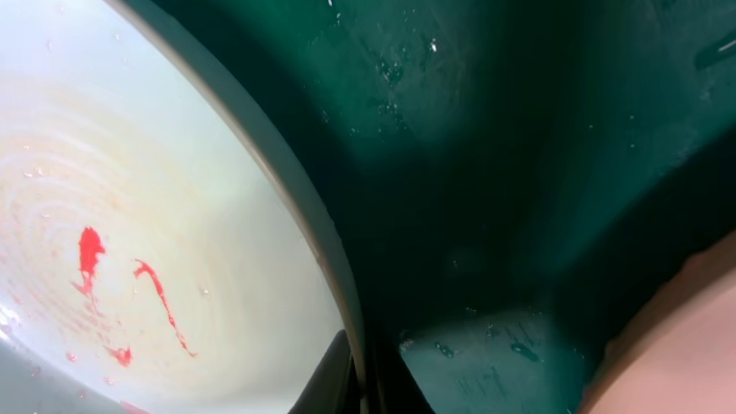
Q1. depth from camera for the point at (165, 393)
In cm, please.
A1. About 13.6 centimeters.

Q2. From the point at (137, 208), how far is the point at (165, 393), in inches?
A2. 3.0 inches or so.

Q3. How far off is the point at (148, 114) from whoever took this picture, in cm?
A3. About 8.4 centimeters from the camera.

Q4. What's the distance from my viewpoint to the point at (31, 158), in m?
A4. Close to 0.102 meters.

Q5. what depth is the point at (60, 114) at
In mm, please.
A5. Estimated at 92 millimeters.

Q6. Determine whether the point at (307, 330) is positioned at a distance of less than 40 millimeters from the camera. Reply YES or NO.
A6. NO

